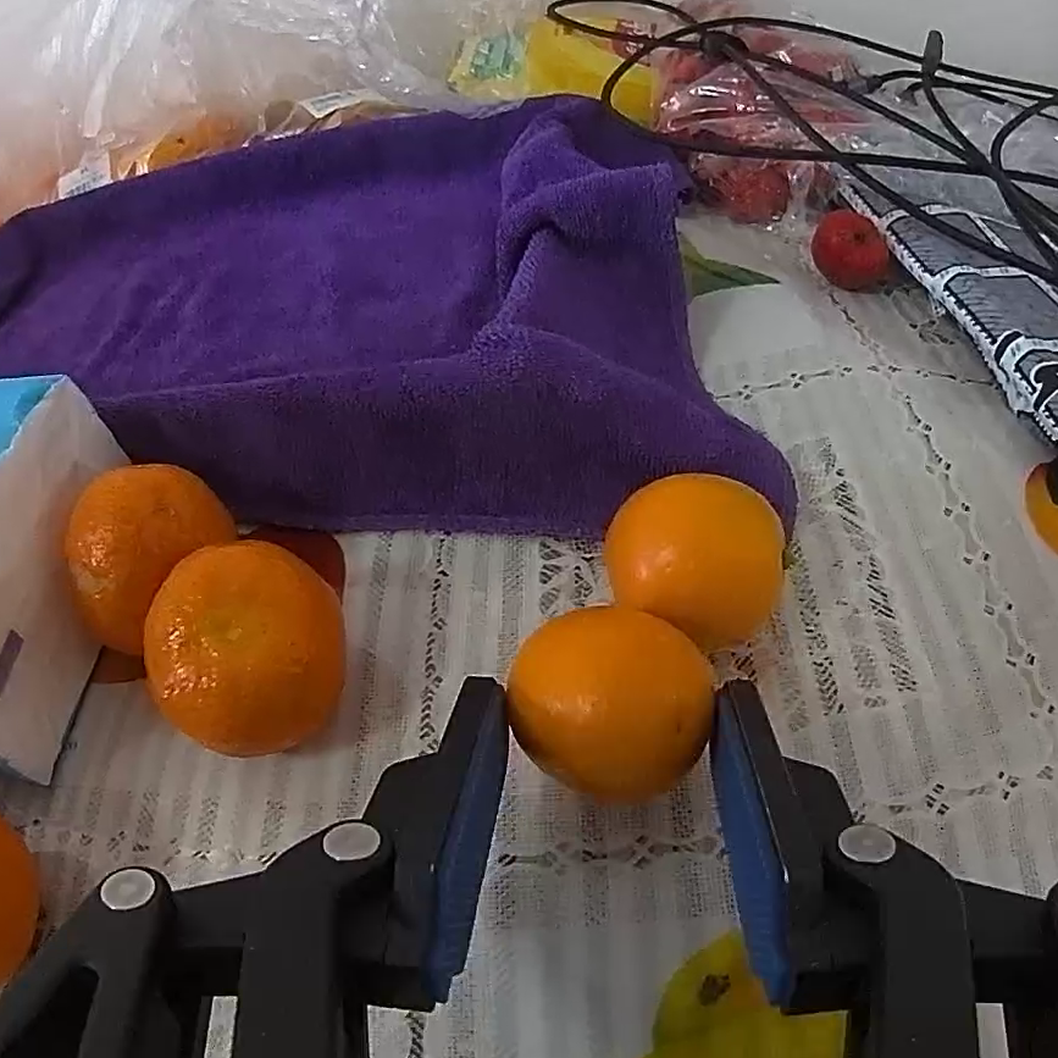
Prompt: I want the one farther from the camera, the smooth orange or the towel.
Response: the towel

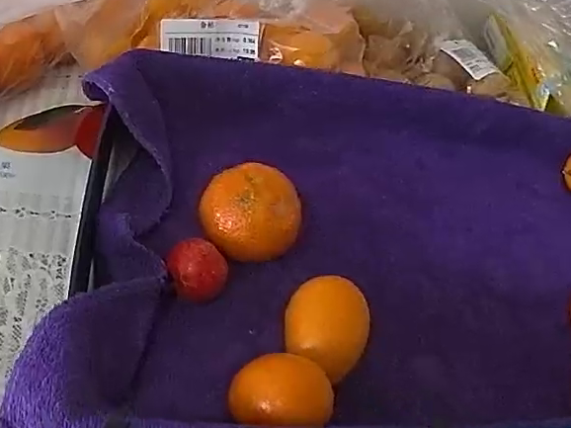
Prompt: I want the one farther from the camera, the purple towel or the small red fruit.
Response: the purple towel

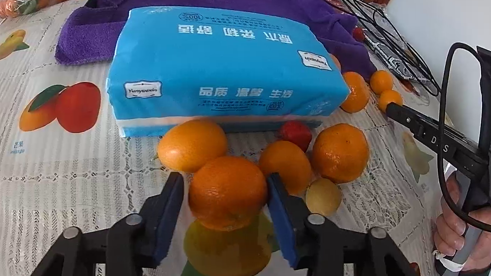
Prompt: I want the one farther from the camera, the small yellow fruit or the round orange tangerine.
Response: the small yellow fruit

